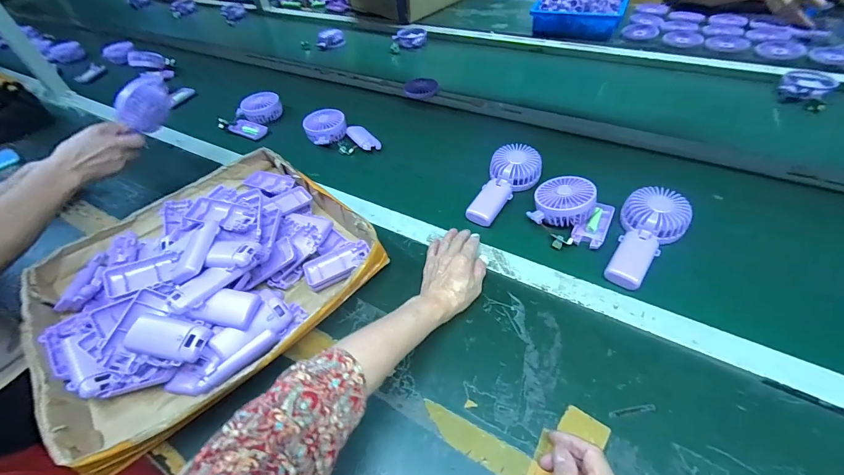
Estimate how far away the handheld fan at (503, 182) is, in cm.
60.1
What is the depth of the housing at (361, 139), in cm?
76.7
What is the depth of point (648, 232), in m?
0.490
